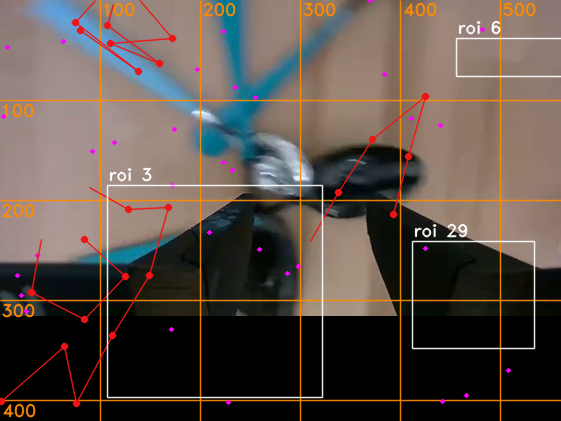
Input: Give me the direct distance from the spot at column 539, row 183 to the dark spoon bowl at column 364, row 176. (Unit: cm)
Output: I'd say 13.6 centimetres.
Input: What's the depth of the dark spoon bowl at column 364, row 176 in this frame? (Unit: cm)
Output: Maybe 15.0 centimetres.
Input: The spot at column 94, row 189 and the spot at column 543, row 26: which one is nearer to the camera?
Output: The spot at column 94, row 189, it seems.
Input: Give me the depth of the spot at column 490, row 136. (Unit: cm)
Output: It's 18.1 centimetres away.
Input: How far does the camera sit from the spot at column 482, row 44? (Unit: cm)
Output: Around 17.6 centimetres.
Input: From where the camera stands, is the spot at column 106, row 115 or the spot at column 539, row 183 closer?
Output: That would be the spot at column 106, row 115.
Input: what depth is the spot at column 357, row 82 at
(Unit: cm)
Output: Estimated at 16.7 centimetres.
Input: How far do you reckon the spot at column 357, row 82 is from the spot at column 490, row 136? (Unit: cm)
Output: 9.6 centimetres or so.
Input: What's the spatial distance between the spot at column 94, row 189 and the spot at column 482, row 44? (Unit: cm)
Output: That's roughly 24.5 centimetres.
